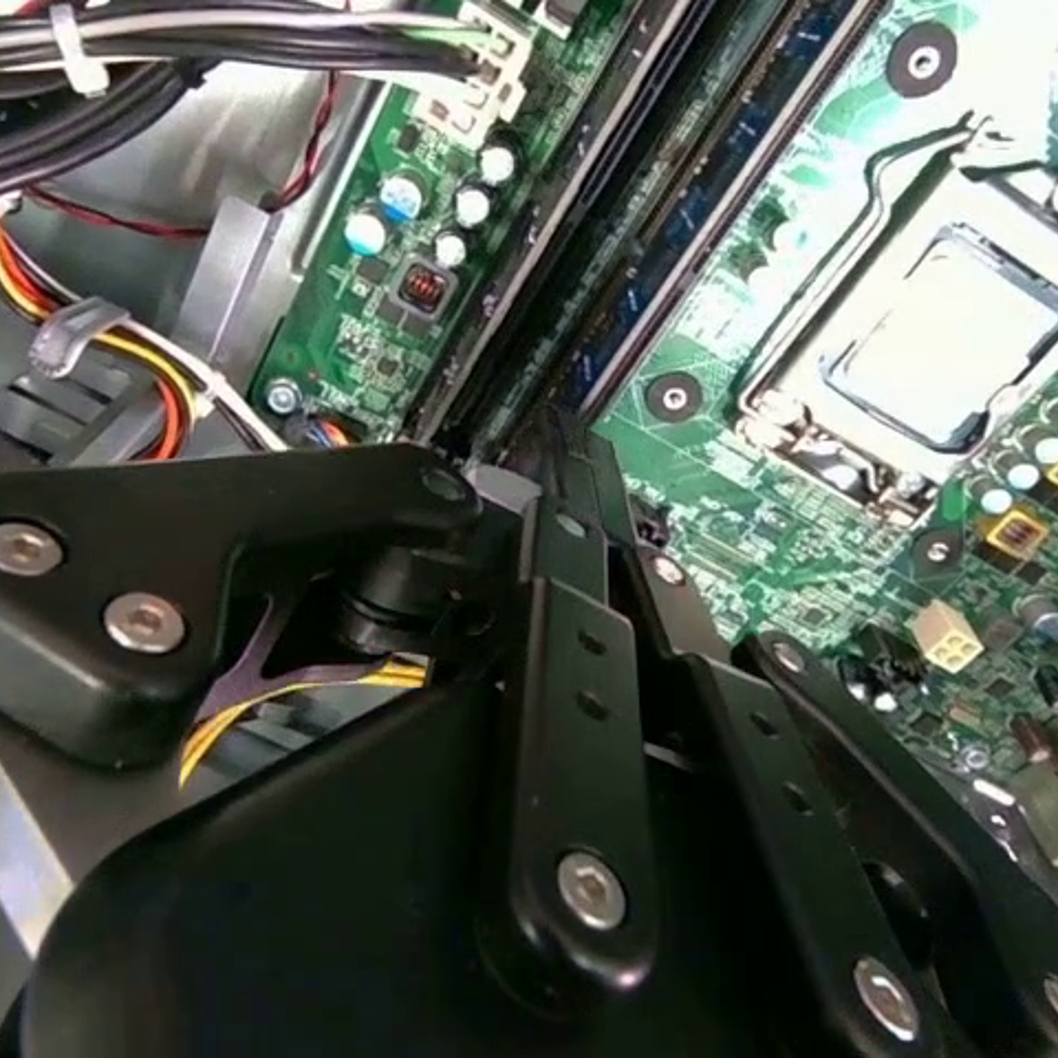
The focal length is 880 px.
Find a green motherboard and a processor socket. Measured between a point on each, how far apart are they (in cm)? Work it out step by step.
Green motherboard: at (907, 419), depth ~ 18.3 cm
Processor socket: at (962, 292), depth ~ 16.9 cm
Offset in the image plane ~ 2.4 cm
Depth offset = 18.3 - 16.9 = 1.4 cm
Distance = sqrt(offset in the image plane**2 + depth offset**2) = sqrt(2.4**2 + 1.4**2) = 2.8 cm
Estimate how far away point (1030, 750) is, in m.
0.226
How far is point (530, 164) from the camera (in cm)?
15.9
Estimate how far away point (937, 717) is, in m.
0.232
